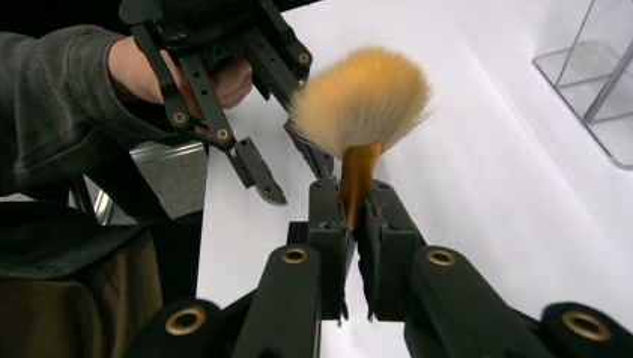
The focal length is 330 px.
The depth at the makeup brush at <360, 112> is 81 mm.
distance from point <396, 184> to the makeup brush at <360, 112> is roughly 183 mm
Weighing point <611, 221> against point <305, 24> for camera distance, the nearer is point <611, 221>.
Point <502, 44> has a depth from the camera of 311 mm.
The range from the camera to point <224, 42> is 184 mm.
From point <224, 42> to point <396, 14> it is 270 mm.
